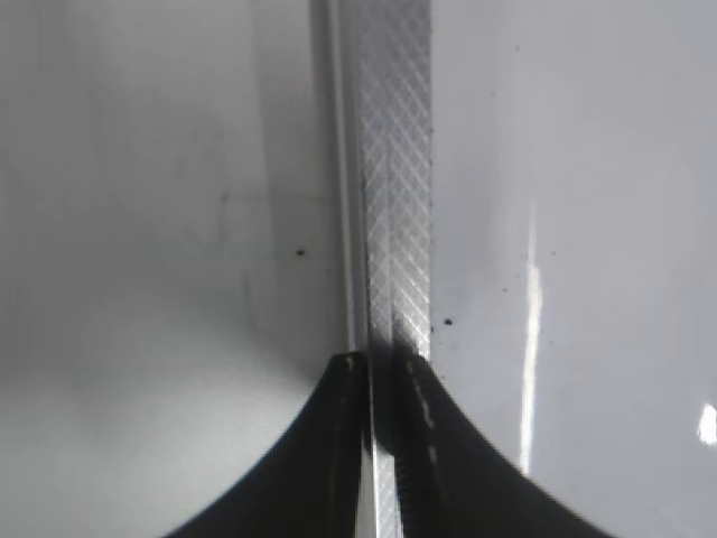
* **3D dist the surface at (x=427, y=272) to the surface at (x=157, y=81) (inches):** 2.6
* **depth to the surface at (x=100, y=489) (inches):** 4.6
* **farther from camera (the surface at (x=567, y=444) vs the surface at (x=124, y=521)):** surface at (x=567, y=444)
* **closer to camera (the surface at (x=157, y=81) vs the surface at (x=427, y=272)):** surface at (x=157, y=81)
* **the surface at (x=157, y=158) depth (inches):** 4.0
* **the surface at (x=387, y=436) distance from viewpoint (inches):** 4.9
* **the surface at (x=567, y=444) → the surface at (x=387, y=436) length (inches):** 2.4
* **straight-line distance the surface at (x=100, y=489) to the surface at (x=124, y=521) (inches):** 0.4
